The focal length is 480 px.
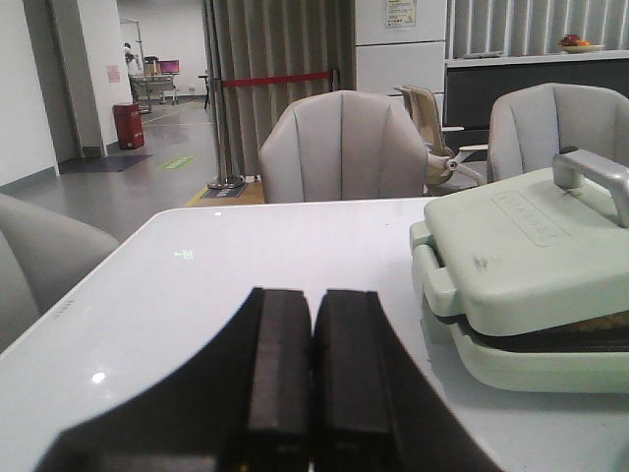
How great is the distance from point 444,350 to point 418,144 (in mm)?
983

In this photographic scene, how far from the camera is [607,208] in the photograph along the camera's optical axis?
40.0cm

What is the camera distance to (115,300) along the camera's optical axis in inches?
23.40

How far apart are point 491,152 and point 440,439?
128.7 centimetres

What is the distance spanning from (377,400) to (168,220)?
2.807 ft

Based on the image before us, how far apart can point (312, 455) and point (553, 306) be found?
1.010 feet

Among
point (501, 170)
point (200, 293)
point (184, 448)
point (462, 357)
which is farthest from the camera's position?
point (501, 170)

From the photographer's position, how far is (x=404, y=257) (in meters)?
0.673

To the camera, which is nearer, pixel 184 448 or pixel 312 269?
pixel 184 448

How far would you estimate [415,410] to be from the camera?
0.248 ft

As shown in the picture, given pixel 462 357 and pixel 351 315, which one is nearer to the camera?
pixel 351 315

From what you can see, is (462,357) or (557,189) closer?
(462,357)

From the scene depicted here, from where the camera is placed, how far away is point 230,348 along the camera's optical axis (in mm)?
86

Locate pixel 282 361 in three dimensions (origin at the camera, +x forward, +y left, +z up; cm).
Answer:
(8.8, 0.6, -2.7)

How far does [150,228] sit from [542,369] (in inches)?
26.73

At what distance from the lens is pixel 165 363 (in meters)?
0.463

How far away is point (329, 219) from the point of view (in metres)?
0.844

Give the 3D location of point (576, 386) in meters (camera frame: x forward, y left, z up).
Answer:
(0.351, -0.189, -0.125)

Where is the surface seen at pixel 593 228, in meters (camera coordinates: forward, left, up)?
(0.382, -0.218, -0.011)

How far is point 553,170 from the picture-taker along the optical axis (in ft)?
1.591

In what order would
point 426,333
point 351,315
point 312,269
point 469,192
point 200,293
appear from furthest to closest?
point 312,269
point 200,293
point 469,192
point 426,333
point 351,315

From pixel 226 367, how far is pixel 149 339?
0.465 metres

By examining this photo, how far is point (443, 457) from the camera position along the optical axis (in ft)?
0.217
